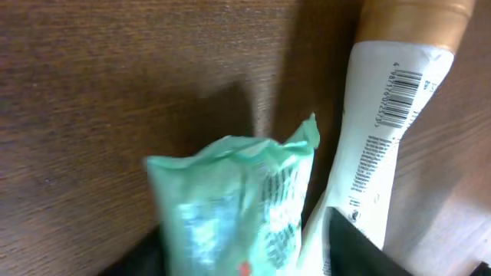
For someone being photographed and looking back at this camera, is the black barcode on their left or right?

left

If this image were a map with north pointing up, which of the black barcode or the shiny gold cap located at [428, 22] would lie further north?

the shiny gold cap

Within the frame, could more equal-width items be lined up side by side to the left of the black barcode than to its right?

yes

